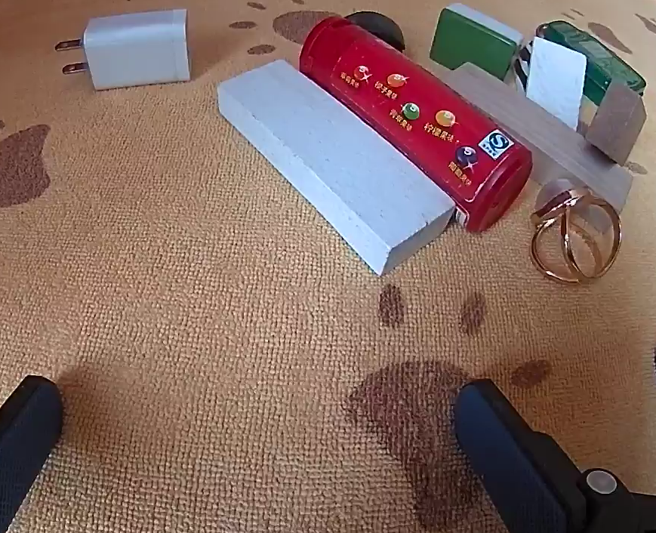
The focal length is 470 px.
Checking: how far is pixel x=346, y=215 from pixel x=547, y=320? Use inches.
2.8 in

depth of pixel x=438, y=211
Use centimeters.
Pixel x=438, y=211 sits about 13.4 cm away.

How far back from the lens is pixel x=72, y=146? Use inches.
I'd estimate 6.0 in.

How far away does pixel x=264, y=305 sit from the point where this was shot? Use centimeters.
Around 12.7 cm.

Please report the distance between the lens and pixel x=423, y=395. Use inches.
About 4.7 in from the camera.

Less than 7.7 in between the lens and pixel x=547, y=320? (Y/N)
Y

